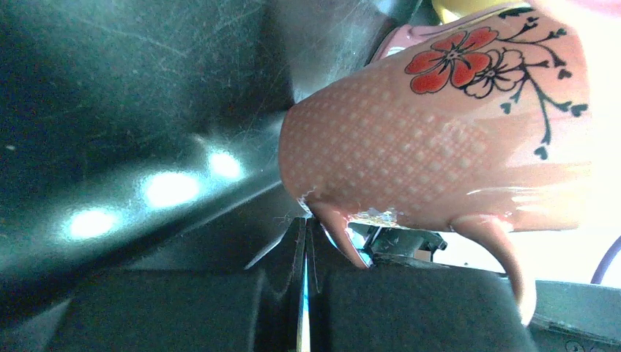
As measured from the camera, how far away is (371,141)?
0.329 feet

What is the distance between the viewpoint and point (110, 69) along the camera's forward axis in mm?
62

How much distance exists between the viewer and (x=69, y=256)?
3.07 inches

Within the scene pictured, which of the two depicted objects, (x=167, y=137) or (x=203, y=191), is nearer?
(x=167, y=137)

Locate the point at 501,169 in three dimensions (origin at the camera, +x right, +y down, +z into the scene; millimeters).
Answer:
(53, -3, 88)

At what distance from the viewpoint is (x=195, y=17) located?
0.243ft

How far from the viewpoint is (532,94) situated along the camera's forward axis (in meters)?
0.08

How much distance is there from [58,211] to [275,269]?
5.1 cm

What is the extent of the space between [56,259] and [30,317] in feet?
0.05

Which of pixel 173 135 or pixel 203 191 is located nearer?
pixel 173 135

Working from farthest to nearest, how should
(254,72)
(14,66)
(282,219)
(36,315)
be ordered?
(282,219)
(254,72)
(36,315)
(14,66)

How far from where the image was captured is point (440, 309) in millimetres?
31

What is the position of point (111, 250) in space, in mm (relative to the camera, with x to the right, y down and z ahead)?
(-58, 21, 91)

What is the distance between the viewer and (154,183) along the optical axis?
0.09 metres

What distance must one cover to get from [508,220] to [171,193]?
0.11m

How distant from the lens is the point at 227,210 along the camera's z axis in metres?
0.15

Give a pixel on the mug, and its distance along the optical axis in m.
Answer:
(433, 140), 0.092 m

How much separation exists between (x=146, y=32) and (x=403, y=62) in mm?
74
